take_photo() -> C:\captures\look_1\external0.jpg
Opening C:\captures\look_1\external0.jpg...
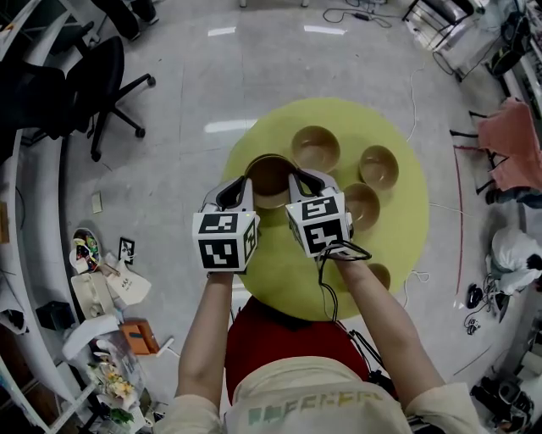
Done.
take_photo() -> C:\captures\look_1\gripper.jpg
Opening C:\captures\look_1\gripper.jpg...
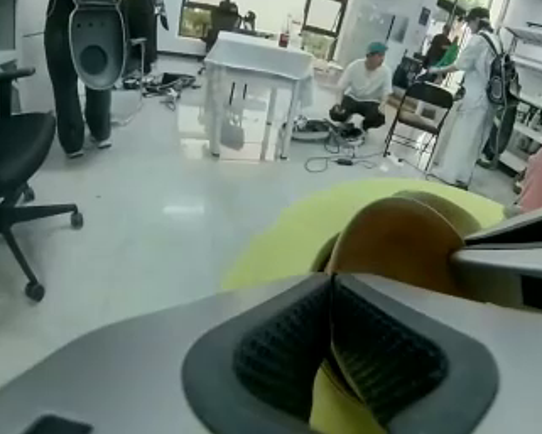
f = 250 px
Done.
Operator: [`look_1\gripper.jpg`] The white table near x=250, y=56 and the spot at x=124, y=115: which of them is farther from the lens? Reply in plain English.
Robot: The spot at x=124, y=115 is further away.
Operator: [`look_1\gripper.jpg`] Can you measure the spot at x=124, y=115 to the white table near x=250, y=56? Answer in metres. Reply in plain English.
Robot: I'd say 1.37 meters.
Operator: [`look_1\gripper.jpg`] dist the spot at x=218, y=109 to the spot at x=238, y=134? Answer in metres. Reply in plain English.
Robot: Roughly 0.62 meters in a straight line.
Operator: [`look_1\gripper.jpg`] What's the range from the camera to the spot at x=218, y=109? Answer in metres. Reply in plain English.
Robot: It's about 1.52 meters away.
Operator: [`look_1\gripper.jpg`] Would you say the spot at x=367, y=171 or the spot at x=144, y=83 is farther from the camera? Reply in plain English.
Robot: The spot at x=144, y=83.
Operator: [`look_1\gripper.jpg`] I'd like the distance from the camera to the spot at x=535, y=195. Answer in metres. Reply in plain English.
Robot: I'd estimate 1.01 meters.
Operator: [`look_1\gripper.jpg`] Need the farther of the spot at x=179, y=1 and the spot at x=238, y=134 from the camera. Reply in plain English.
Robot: That's the spot at x=179, y=1.
